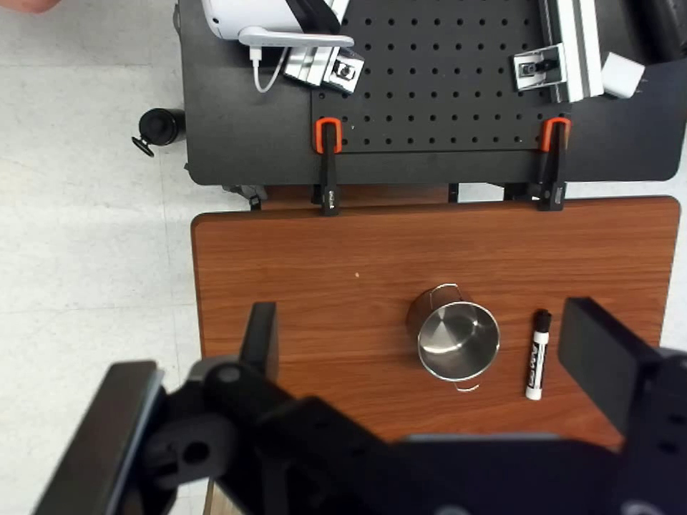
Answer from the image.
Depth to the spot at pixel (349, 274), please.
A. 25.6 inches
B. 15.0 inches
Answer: A. 25.6 inches
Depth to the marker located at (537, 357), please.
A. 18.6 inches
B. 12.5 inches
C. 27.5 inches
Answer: C. 27.5 inches
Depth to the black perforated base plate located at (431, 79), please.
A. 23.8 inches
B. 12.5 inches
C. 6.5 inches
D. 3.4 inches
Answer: A. 23.8 inches
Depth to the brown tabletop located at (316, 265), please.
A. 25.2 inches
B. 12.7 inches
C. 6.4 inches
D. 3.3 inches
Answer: A. 25.2 inches
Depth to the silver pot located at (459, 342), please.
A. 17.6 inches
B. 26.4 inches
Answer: B. 26.4 inches
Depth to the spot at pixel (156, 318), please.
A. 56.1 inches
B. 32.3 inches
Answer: A. 56.1 inches
